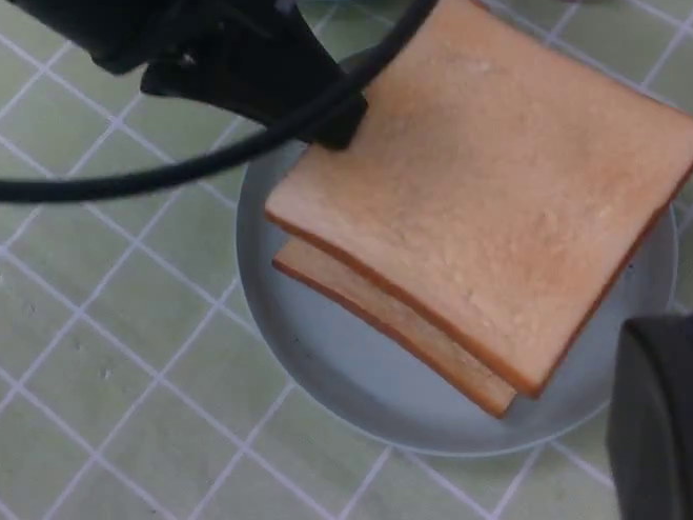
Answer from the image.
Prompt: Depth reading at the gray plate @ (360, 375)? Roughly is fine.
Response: roughly 41 centimeters

